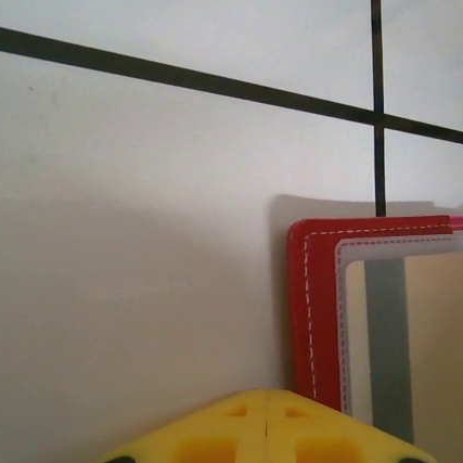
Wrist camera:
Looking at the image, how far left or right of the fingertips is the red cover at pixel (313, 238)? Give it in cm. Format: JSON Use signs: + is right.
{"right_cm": 1.0}

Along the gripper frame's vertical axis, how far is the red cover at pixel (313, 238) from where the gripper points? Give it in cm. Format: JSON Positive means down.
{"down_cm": -3.4}

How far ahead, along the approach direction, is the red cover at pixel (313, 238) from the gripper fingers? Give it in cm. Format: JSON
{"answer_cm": 1.6}

